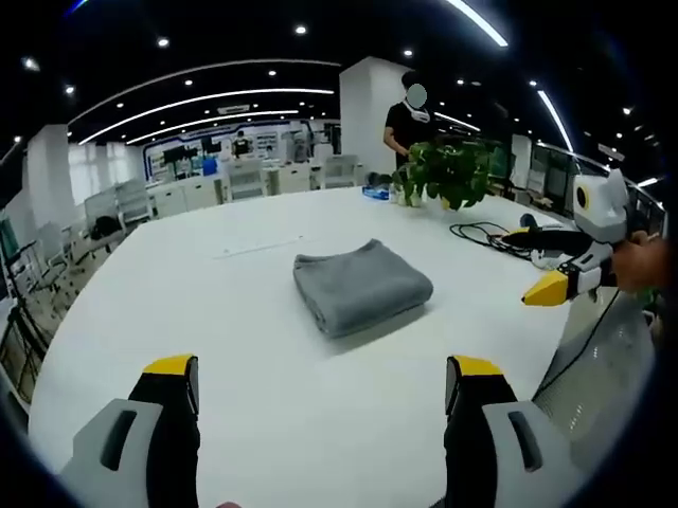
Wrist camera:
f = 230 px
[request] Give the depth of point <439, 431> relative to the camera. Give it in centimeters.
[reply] 16 centimeters.
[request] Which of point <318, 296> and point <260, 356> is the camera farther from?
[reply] Point <318, 296>.
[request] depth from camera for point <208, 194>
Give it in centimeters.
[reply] 239 centimeters.
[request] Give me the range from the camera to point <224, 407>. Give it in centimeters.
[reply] 18 centimeters.
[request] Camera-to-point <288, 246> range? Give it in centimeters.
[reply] 55 centimeters.
